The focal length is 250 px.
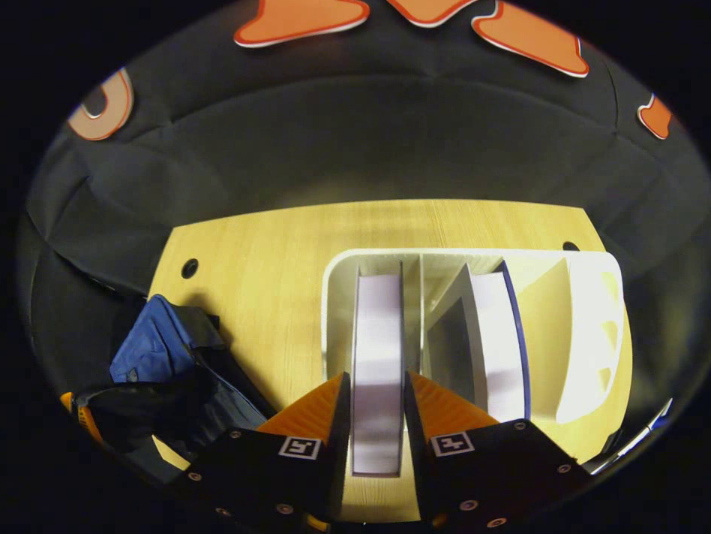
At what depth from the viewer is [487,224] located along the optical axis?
0.418 meters

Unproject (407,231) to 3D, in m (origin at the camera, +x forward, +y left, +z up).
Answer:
(0.429, -0.094, 0.073)

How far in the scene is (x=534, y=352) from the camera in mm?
223

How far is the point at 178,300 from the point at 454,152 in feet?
2.011

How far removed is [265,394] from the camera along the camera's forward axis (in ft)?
1.052

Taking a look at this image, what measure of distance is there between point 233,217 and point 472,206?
0.524 m

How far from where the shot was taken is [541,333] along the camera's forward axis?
216 mm

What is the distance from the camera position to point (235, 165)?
32.3 cm

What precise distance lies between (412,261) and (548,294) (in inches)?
6.91

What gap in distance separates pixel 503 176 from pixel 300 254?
1.324 ft

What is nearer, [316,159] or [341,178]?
[316,159]

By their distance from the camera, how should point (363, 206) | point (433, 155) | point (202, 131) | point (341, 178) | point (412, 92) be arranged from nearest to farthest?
point (412, 92) → point (202, 131) → point (433, 155) → point (341, 178) → point (363, 206)

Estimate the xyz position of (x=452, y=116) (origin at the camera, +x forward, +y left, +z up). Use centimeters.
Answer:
(22.6, -11.6, 21.2)

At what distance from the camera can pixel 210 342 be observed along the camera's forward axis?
0.308 metres

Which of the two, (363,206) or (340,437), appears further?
(363,206)

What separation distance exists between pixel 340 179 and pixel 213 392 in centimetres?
46.7

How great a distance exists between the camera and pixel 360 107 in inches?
8.83

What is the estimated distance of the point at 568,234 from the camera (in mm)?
384

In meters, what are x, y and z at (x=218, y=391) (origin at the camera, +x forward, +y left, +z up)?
(0.301, 0.230, -0.229)

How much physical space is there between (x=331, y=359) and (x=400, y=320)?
91 millimetres

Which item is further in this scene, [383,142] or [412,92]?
[383,142]

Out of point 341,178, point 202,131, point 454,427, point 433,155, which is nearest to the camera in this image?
point 454,427

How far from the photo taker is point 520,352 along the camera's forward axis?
107 millimetres
